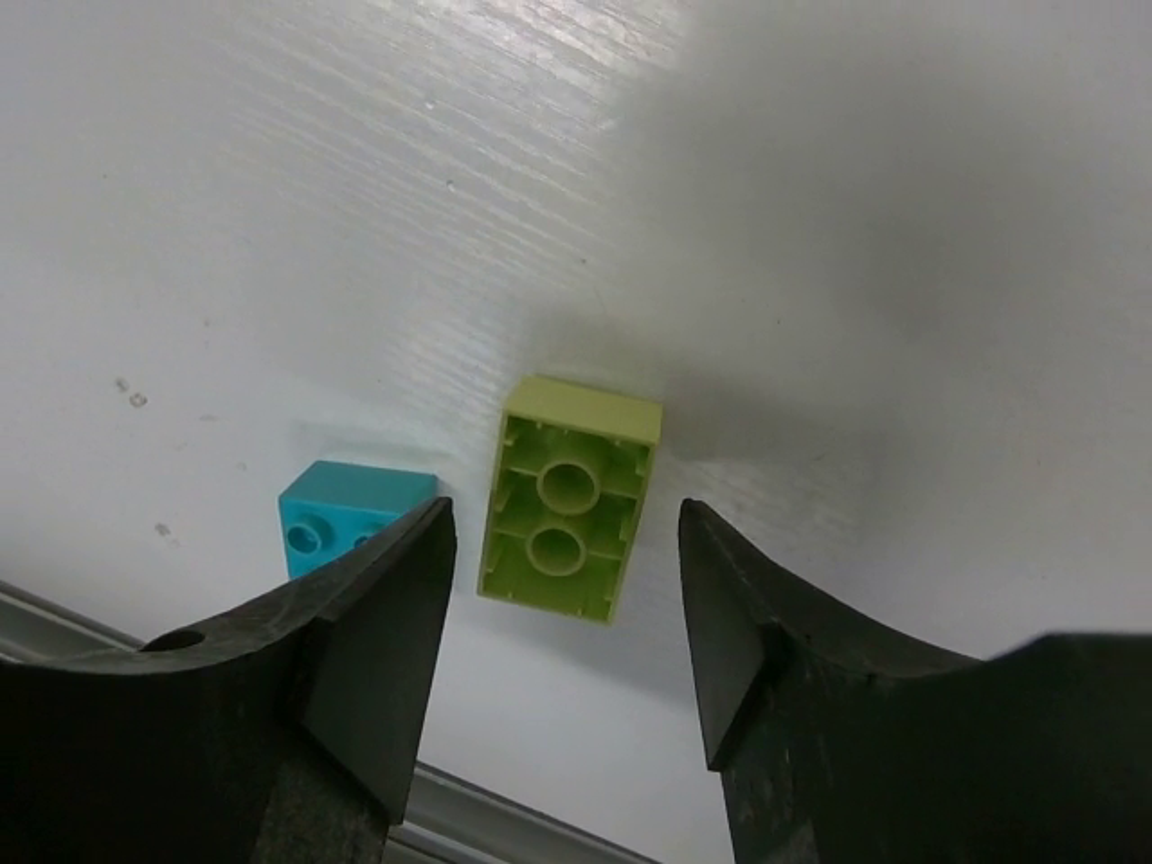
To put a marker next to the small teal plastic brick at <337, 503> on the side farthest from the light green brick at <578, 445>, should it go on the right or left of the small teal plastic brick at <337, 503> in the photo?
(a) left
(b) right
a
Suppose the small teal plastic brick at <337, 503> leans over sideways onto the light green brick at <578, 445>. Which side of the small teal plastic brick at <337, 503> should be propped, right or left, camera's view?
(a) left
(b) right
b
